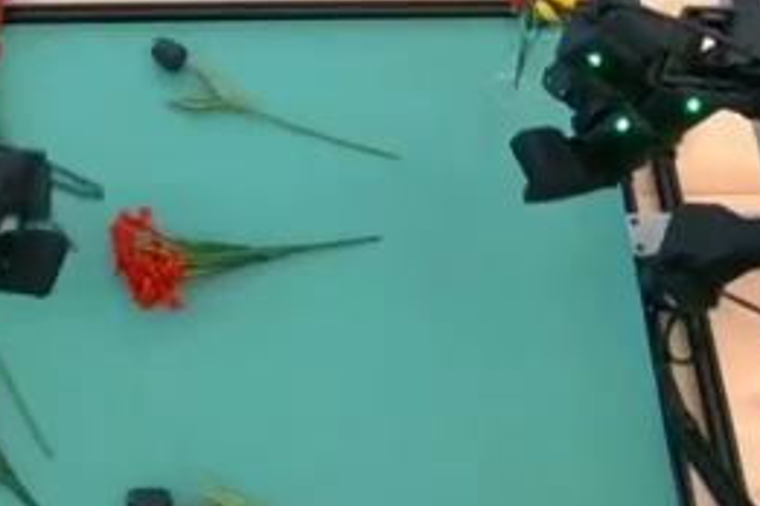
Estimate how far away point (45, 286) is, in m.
0.828
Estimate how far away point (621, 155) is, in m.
0.782
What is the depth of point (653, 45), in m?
0.711
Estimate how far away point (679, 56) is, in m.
0.696
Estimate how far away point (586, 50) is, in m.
0.723
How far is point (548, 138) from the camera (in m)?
0.775
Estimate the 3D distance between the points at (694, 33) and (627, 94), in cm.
8.1
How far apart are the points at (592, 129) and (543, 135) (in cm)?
5.5
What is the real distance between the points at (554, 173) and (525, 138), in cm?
3.8
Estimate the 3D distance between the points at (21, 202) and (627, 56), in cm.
49.2
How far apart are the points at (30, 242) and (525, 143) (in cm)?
44.4
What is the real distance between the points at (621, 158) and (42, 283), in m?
0.513
